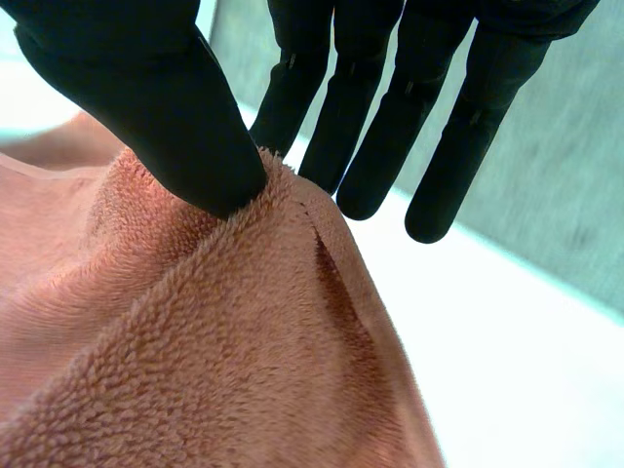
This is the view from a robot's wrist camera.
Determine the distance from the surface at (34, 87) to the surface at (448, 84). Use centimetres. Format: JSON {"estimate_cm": 58.9}
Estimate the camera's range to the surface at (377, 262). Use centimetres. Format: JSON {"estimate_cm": 40.7}
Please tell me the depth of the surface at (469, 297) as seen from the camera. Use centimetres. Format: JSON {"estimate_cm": 41.1}
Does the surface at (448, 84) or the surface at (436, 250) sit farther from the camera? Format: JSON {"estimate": "surface at (448, 84)"}
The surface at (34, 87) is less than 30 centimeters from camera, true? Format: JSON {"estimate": false}
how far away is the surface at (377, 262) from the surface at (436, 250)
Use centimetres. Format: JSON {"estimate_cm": 12.5}
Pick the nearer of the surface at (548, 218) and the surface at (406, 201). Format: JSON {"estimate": "surface at (548, 218)"}
